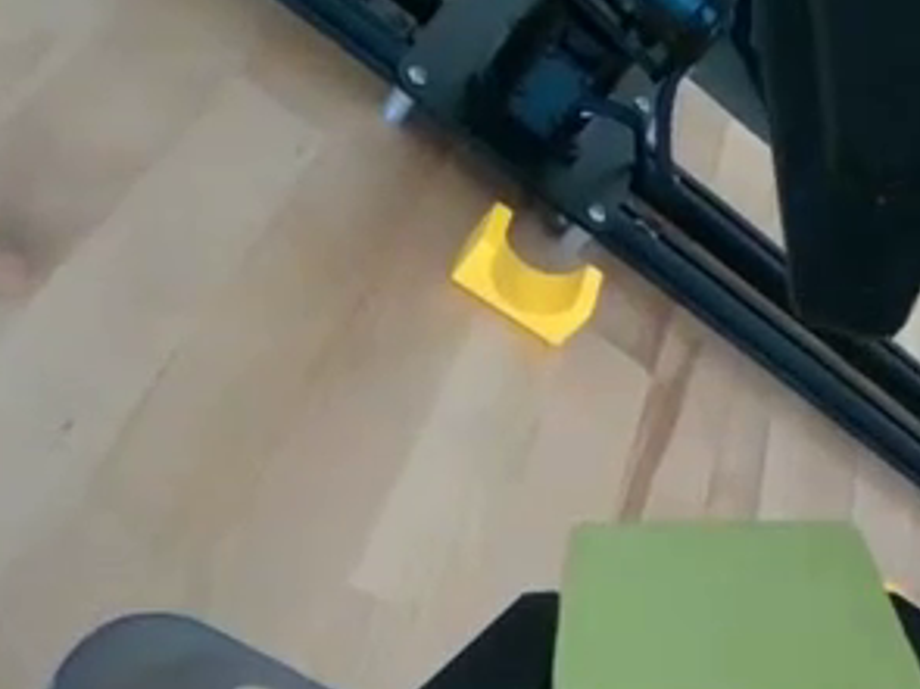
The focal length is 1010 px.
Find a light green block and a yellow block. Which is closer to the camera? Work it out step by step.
Light green block: pixel (737, 671), depth ~ 8.8 cm
Yellow block: pixel (544, 297), depth ~ 47.8 cm
Depths: 8.8 < 47.8
Closer: light green block
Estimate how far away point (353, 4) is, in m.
0.469
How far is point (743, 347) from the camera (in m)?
0.566
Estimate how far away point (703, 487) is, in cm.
50.3
